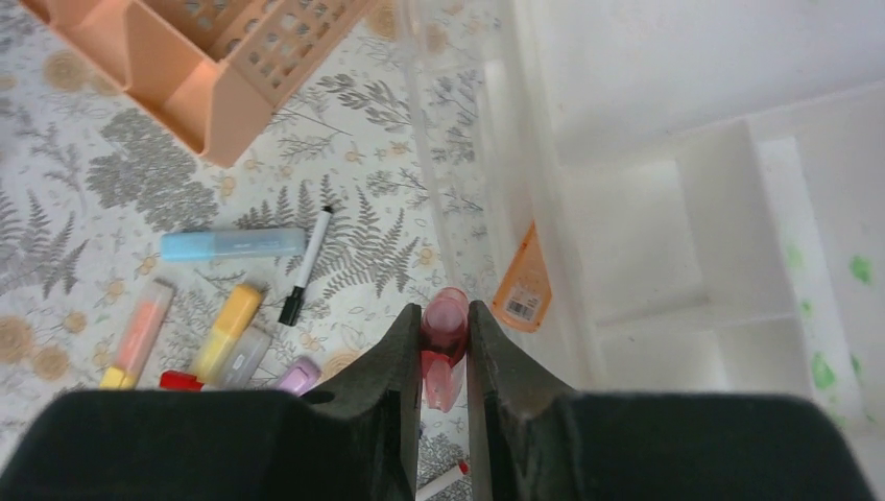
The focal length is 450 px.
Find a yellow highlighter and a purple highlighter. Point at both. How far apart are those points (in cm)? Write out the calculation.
Yellow highlighter: pixel (241, 307), depth: about 36.5 cm
Purple highlighter: pixel (300, 378), depth: about 36.2 cm
Difference in the image plane: about 7.5 cm
Depth difference = 36.5 - 36.2 = 0.3 cm
Distance = sqrt(difference in the image plane^2 + depth difference^2) = sqrt(7.5^2 + 0.3^2) = 7.5 cm
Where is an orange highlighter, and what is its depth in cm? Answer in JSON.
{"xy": [151, 307], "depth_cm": 37.1}
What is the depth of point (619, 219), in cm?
17.8
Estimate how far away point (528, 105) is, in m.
0.171
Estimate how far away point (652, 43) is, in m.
0.187
